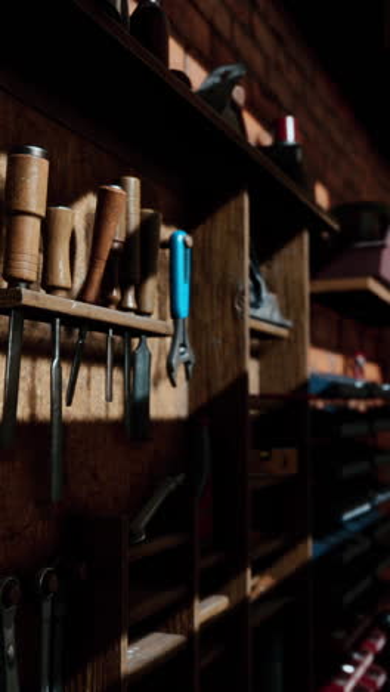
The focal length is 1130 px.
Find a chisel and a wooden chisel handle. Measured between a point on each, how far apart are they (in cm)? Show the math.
Chisel: at (56, 287), depth ≈ 107.5 cm
Wooden chisel handle: at (130, 243), depth ≈ 117.9 cm
Gap across the image ≈ 8.2 cm
Depth gap = 117.9 - 107.5 = 10.4 cm
Straight-line distance = sqrt(gap across the image^2 + depth gap^2) = sqrt(8.2^2 + 10.4^2) = 13.2 cm
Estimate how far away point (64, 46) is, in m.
1.096
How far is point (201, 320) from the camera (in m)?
1.418
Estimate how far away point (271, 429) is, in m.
1.641
